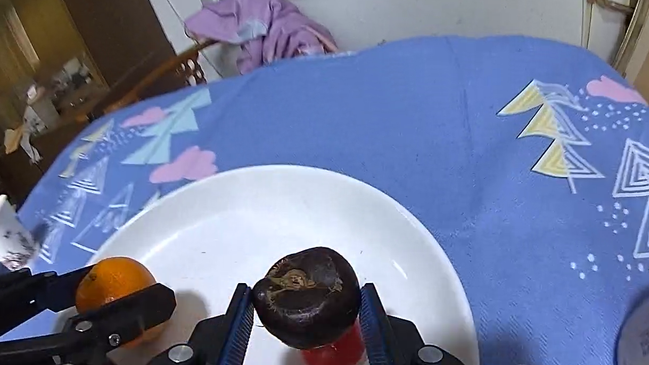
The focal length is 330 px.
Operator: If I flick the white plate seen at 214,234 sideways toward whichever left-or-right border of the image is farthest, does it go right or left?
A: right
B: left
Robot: A
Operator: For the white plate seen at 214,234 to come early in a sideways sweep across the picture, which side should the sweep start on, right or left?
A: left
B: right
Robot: A
